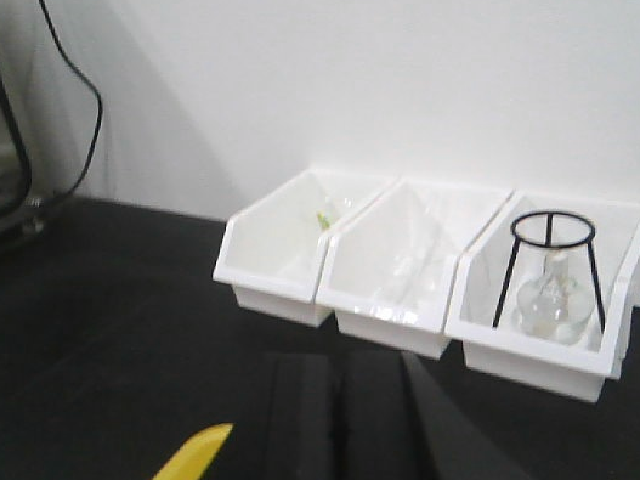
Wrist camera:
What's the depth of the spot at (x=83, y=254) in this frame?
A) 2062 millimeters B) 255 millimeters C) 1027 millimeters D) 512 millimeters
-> C
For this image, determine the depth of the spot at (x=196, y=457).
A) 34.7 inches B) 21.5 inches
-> B
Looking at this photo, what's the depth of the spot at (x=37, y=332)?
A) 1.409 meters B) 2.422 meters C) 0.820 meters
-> C
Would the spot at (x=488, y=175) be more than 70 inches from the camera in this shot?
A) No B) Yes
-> A
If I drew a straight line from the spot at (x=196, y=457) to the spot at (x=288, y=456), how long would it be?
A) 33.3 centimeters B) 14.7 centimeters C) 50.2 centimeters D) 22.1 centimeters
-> C
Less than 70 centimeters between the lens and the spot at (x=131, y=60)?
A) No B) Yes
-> A
